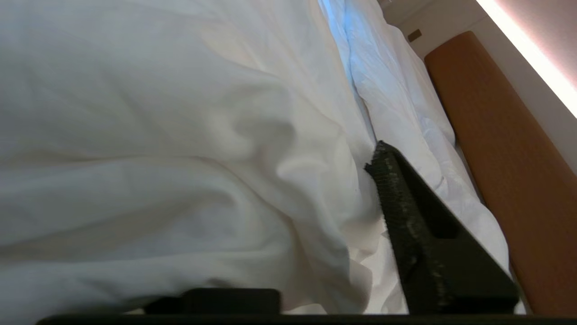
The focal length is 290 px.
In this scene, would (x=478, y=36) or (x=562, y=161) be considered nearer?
(x=562, y=161)

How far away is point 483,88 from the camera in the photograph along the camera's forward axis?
137.1 centimetres

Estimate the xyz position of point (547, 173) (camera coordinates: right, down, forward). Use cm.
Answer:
(94.1, 3.9, 105.3)

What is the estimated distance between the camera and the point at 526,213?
1041 mm

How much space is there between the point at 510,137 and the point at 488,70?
399 mm

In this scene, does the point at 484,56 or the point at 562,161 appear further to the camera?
the point at 484,56

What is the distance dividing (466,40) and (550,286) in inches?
49.04

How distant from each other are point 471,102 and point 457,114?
0.266 ft

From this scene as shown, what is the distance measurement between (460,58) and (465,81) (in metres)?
0.17

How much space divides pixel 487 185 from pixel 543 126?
1.042 feet

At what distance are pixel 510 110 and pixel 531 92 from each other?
0.11 m

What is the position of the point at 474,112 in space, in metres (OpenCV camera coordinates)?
(0.859, -0.235, 1.347)

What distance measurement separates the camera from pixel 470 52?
4.965ft

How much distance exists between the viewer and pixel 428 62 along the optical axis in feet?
5.49

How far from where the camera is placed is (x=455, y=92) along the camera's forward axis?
146.0 centimetres

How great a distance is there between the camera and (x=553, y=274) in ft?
3.02

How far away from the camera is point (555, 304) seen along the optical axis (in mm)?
890

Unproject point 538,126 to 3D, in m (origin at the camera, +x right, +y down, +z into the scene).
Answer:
(0.985, -0.145, 1.144)

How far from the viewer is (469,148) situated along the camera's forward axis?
1290mm

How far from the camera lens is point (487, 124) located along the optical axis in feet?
4.21
